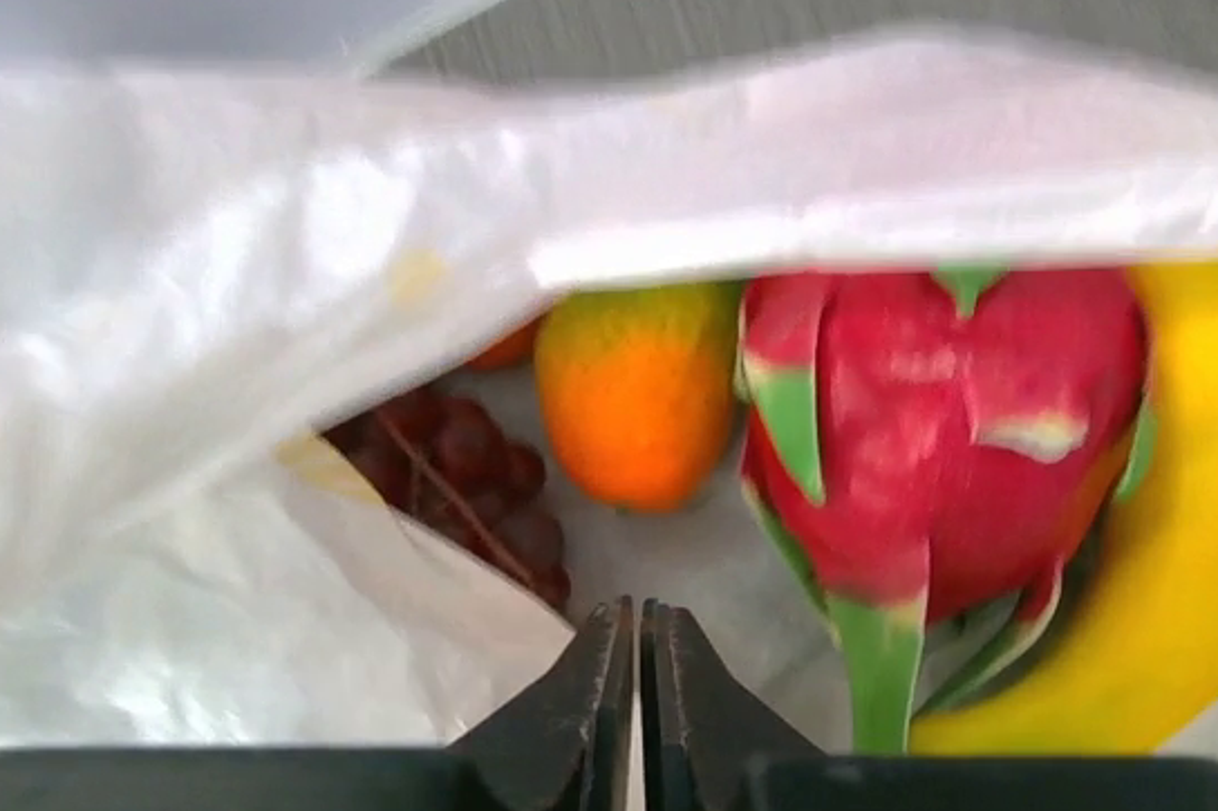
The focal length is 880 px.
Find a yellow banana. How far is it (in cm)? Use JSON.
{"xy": [1172, 612], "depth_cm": 19.4}
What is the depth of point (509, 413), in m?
0.309
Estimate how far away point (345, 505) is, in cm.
21.3
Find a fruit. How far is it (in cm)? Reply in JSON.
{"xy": [943, 431], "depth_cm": 18.1}
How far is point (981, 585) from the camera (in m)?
0.203
